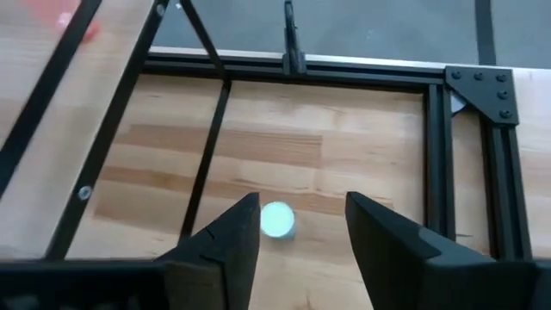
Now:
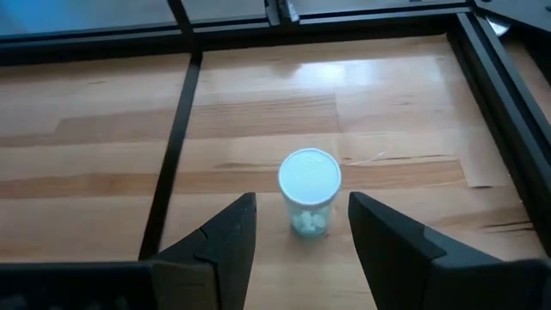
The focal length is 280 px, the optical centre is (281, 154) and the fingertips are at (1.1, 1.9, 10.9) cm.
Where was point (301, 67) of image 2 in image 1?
[303, 108]
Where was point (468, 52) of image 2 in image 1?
[427, 118]
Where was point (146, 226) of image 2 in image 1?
[185, 215]
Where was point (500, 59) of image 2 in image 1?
[444, 132]
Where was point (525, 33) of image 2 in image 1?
[477, 111]
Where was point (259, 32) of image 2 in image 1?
[274, 75]
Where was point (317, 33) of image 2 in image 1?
[319, 80]
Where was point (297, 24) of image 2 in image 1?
[304, 74]
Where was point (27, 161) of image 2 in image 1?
[110, 153]
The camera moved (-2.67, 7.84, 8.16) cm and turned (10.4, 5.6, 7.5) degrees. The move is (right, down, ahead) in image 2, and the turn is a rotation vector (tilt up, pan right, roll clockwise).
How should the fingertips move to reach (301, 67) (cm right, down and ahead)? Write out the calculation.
Match in image 1: (303, 108)
Lens distortion: small
With the camera's turn undone = (303, 108) rotated by (-10.4, -5.6, -7.5) degrees = (273, 159)
Disparity in y = 159 - 67 = 92 px
Pixels from centre = 159 - 154 = 5 px
Depth = (focal length * move down - pixels from centre * move ahead) / disparity = (280 * 7.84 - 5 * 8.16) / 92 = (2195.2 - 40.8) / 92 = 2154.4 / 92 = 23.4 cm
Right of the camera = (x - centre x) * depth / focal length = (301 - 281) * 23.4 / 280 = 1.7 cm
Down from the camera = (y - centre y) * depth / focal length = (67 - 154) * 23.4 / 280 = -7.3 cm
Offset = (right, down, depth) - fingertips = (1.7, -7.3, 23.4) - (1.1, 1.9, 10.9) = (0.6, -9.2, 12.5) cm
Is that point where the fingertips would close? no
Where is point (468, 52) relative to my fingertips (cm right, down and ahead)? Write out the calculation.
Match in image 1: (427, 118)
Lens distortion: small
With the camera's turn undone = (427, 118) rotated by (-10.4, -5.6, -7.5) degrees = (390, 153)
Disparity in y = 153 - 52 = 101 px
Pixels from centre = 153 - 154 = -1 px
Depth = (focal length * move down - pixels from centre * move ahead) / disparity = (280 * 7.84 - (-1) * 8.16) / 101 = (2195.2 - (-8.16)) / 101 = 2203.36 / 101 = 21.8 cm
Right of the camera ≈ 14.7 cm
Down from the camera ≈ -8.1 cm
Offset = (right, down, depth) - fingertips = (14.7, -8.1, 21.8) - (1.1, 1.9, 10.9) = (13.6, -10.0, 10.9) cm
Is that point where the fingertips would close? no
